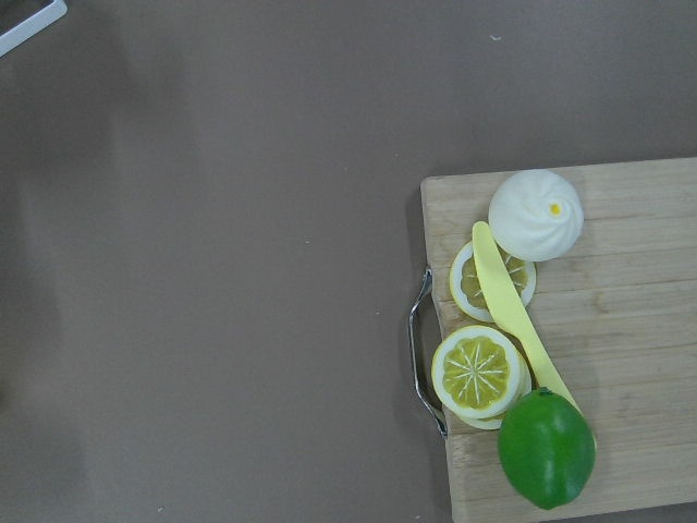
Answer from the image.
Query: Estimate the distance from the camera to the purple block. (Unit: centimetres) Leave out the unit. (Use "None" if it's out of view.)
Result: None
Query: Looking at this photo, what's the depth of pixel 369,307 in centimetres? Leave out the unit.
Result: 35.2
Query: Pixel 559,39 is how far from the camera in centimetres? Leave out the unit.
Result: 36.7
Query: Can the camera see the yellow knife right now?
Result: yes
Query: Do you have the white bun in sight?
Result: yes
